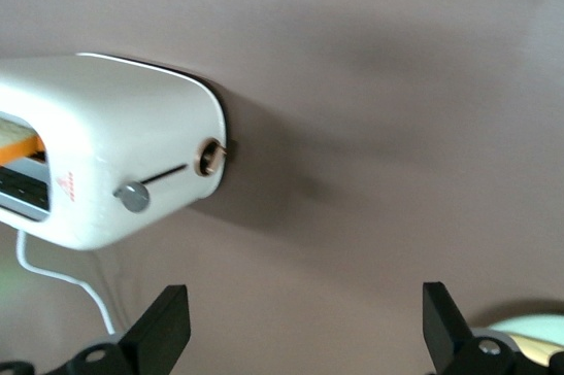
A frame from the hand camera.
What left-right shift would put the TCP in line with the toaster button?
0.141 m to the left
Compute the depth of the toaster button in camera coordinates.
0.294 m
